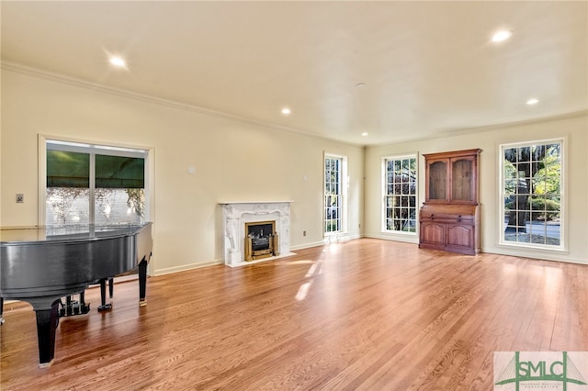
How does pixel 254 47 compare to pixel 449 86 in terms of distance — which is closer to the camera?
pixel 254 47

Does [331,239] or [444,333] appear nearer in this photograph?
[444,333]

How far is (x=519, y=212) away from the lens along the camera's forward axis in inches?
226

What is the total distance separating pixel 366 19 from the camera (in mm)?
2336

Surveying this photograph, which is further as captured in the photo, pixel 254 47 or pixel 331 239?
pixel 331 239

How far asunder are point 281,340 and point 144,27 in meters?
3.02

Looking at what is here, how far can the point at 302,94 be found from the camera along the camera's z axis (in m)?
4.12

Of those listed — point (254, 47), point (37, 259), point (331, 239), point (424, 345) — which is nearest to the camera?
point (37, 259)

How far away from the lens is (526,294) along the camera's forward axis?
3.49 metres

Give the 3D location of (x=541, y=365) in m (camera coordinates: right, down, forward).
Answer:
(1.85, 1.27, 2.07)

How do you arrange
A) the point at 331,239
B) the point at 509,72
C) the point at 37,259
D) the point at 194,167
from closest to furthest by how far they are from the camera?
the point at 37,259
the point at 509,72
the point at 194,167
the point at 331,239

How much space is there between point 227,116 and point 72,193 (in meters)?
2.68

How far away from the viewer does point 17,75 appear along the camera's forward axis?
328 centimetres

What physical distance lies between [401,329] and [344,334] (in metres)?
0.56

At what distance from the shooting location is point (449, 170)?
637 centimetres

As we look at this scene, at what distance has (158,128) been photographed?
4.36 metres

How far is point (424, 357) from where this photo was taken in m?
2.14

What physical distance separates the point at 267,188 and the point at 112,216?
9.21 feet

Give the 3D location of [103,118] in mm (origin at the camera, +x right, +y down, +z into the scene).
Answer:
(-2661, -1071, 3859)

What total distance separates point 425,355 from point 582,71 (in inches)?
150

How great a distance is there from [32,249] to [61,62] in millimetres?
2425

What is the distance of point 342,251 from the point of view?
6246 millimetres

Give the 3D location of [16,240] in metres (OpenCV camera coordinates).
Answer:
(-2.07, 0.33, 2.07)
